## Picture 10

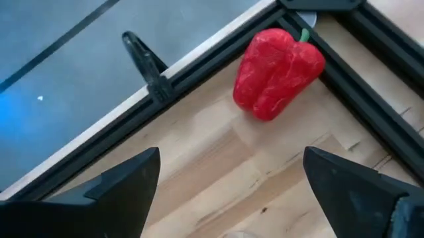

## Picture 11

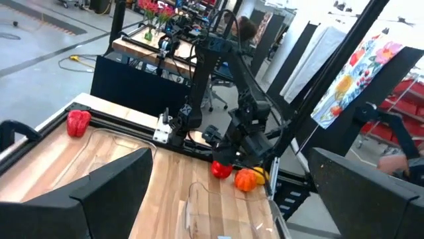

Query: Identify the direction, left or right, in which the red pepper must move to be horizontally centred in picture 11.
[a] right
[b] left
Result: [a]
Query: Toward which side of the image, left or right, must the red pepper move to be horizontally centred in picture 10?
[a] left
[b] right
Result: [a]
